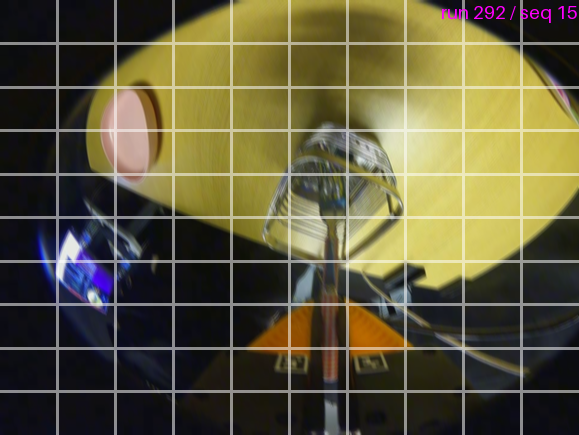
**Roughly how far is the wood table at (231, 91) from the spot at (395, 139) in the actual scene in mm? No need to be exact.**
185mm

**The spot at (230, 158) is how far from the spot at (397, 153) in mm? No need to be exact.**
202mm

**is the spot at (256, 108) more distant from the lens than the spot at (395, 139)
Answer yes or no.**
Yes

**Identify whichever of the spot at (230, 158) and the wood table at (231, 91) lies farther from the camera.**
The spot at (230, 158)

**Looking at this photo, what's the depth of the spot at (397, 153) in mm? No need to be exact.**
164mm

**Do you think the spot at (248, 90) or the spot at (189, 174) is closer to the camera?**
The spot at (248, 90)

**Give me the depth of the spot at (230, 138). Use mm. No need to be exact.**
221mm

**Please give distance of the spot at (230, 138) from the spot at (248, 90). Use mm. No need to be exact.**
74mm

